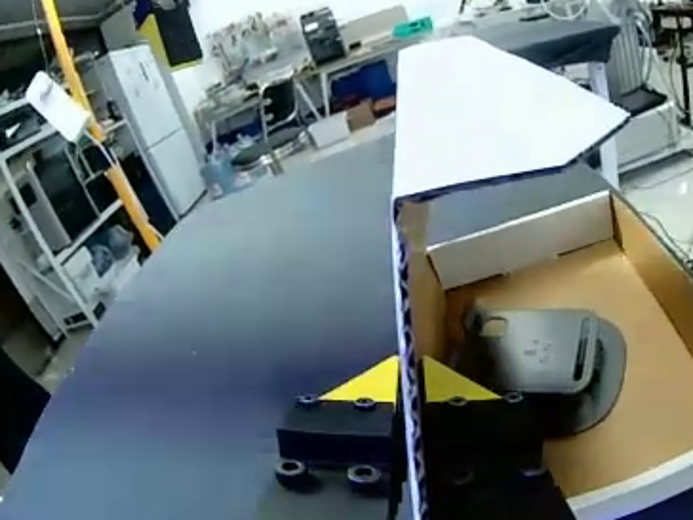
**Question:** Along the viewing direction, how far away is pixel (307, 431) (inches)?
**Answer:** 3.0

**Question:** Is pixel (273, 376) more remote from the camera than pixel (360, 77)?
**Answer:** no

**Question:** what depth is pixel (475, 4) at
Answer in inches.
**Answer:** 144.0

**Question:** How far does pixel (488, 6) lie from the point of view of this shot (inches)?
**Answer:** 142.0

**Question:** Is pixel (288, 263) nearer to the point the photo was taken from than pixel (577, 220)?
**Answer:** no

**Question:** How far are pixel (307, 431) and pixel (288, 263) from each other (inches)?
**Answer:** 14.2

**Question:** How far do you reckon pixel (577, 220) is from pixel (273, 376) (inches)?
**Answer:** 9.8

